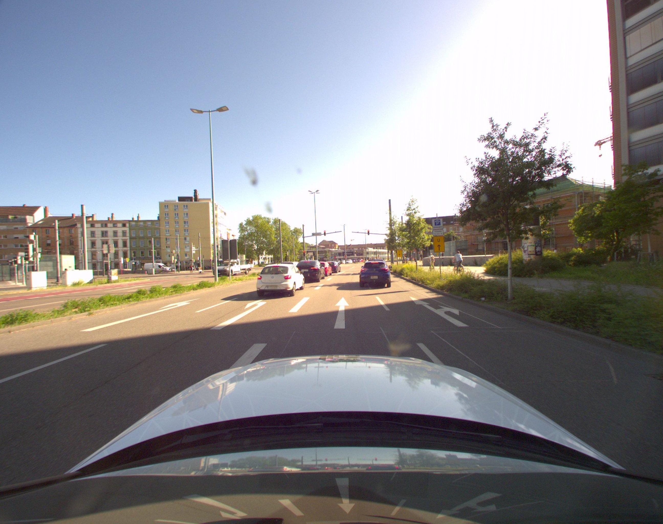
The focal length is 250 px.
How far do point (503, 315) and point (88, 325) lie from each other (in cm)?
1075

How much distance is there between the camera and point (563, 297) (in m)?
5.58

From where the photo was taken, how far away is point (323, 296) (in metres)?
10.9

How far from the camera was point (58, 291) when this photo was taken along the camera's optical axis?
53.5ft

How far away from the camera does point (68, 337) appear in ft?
17.3

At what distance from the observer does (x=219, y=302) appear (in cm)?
954

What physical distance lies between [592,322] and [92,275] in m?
30.2

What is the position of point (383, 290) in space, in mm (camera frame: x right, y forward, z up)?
(2393, 12658, -1499)

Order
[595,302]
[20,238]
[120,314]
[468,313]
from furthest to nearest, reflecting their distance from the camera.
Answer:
[20,238]
[120,314]
[468,313]
[595,302]

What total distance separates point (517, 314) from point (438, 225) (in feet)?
27.7

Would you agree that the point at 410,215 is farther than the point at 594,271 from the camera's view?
Yes

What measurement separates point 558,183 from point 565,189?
1692 inches

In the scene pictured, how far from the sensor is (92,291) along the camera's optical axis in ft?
53.3

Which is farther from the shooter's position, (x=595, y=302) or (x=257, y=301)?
(x=257, y=301)

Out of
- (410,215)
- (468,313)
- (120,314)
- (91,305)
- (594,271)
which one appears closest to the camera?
(468,313)

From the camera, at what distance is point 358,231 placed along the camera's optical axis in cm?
3926

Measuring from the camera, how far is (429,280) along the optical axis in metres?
14.0

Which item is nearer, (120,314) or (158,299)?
(120,314)

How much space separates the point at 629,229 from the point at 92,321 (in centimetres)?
2143

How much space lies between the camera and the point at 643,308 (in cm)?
411

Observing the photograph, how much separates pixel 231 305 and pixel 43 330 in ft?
14.4

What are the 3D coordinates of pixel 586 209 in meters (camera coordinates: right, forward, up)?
(24.74, 24.54, 4.99)

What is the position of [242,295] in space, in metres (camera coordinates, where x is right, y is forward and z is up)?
(-4.35, 11.54, -1.60)
